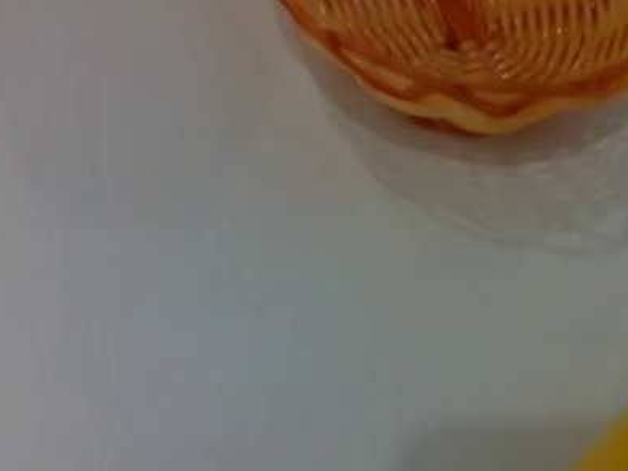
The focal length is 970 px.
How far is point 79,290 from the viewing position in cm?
23.8

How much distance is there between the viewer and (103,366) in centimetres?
22.9

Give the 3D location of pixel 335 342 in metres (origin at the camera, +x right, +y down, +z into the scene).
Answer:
(0.005, 0.026, 0.232)

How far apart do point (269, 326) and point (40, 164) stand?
7.6 cm

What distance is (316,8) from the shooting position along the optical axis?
0.889 feet

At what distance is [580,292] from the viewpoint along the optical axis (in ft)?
0.782

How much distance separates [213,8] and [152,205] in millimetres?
68

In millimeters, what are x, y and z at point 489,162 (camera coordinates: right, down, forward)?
(47, -19, 257)

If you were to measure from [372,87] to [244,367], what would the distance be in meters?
0.073

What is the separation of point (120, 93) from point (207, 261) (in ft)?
0.191

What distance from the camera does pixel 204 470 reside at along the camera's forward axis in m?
0.217

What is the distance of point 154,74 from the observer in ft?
0.892

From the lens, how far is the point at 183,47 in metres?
0.277

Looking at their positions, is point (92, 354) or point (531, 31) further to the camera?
point (531, 31)

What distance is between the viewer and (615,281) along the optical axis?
24.0 centimetres

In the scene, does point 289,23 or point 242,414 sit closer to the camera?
point 242,414

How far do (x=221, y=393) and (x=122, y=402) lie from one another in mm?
23

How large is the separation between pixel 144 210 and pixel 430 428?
0.297ft

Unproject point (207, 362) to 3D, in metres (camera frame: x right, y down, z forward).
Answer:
(-0.025, 0.030, 0.229)

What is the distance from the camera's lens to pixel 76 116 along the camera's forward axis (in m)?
0.264

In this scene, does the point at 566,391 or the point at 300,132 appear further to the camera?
the point at 300,132
